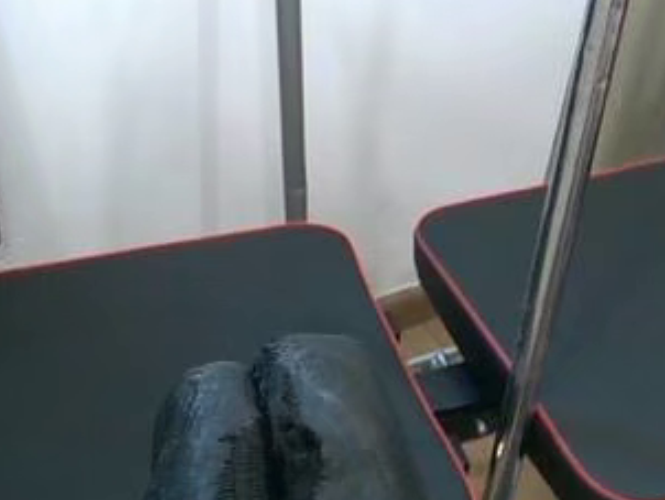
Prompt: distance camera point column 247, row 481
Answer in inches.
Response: 2.9 in.

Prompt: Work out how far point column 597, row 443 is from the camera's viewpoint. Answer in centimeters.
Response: 54.3 cm.

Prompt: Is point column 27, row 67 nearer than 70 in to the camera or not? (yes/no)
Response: Yes.

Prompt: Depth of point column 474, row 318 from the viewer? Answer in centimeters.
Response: 62.9 cm.

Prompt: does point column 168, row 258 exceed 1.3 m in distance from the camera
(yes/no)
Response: No.

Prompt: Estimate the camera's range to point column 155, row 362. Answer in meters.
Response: 0.566 m.

